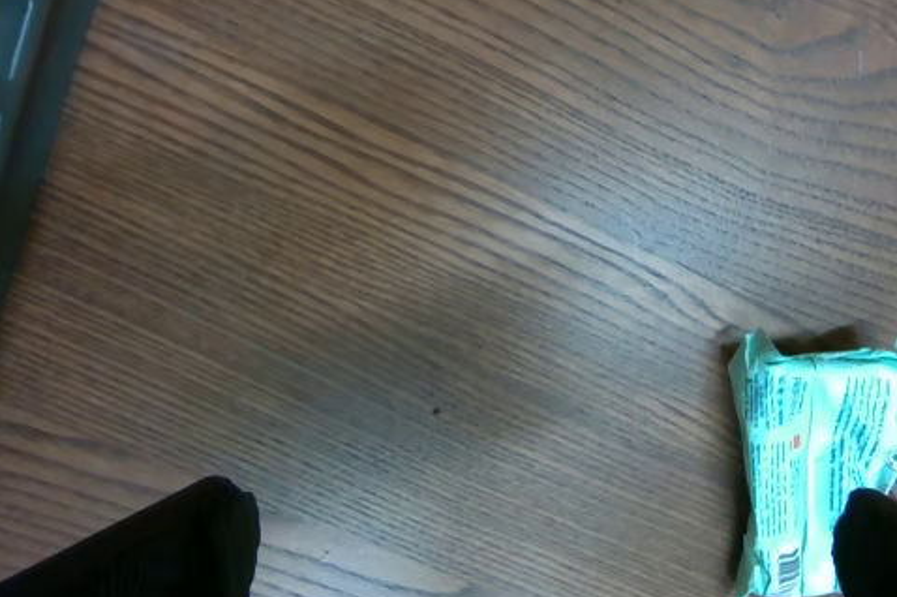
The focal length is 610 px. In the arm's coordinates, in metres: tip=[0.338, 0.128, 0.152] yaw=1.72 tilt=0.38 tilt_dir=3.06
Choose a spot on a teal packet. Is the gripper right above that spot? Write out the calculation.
Teal packet: at (828, 402)
Spot straight below the gripper: (502, 348)
Gap right in the image ≈ 0.127 m
Gap up in the image ≈ -0.017 m
Image right, in the arm's axes = (cos(yaw), sin(yaw)) = (cos(1.72), sin(1.72)) = (-0.149, 0.989)
Image up, in the arm's axes = (-sin(yaw), cos(yaw)) = (-0.989, -0.149)
Move = gap right × image right + gap up × image up = 0.127 × (-0.149, 0.989) + (-0.017) × (-0.989, -0.149) = (-0.002, 0.128) m
Target = tip + move = (0.338, 0.128) + (-0.002, 0.128) = (0.336, 0.256) m
Length of the move = √((-0.002)² + 0.128²) = 0.128 m
Lined up (within 0.02 m)? 0.128 ≥ 0.02, so no
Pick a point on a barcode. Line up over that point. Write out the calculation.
Barcode: at (790, 558)
Spot straight below the gripper: (502, 348)
Gap right in the image ≈ 0.119 m
Gap up in the image ≈ -0.085 m
Image right, in the arm's axes = (cos(yaw), sin(yaw)) = (cos(1.72), sin(1.72)) = (-0.149, 0.989)
Image up, in the arm's axes = (-sin(yaw), cos(yaw)) = (-0.989, -0.149)
Move = gap right × image right + gap up × image up = 0.119 × (-0.149, 0.989) + (-0.085) × (-0.989, -0.149) = (0.066, 0.130) m
Target = tip + move = (0.338, 0.128) + (0.066, 0.130) = (0.404, 0.258) m
Length of the move = √(0.066² + 0.130²) = 0.146 m
Lined up before moving (within 0.02 m)? 0.146 ≥ 0.02, so no
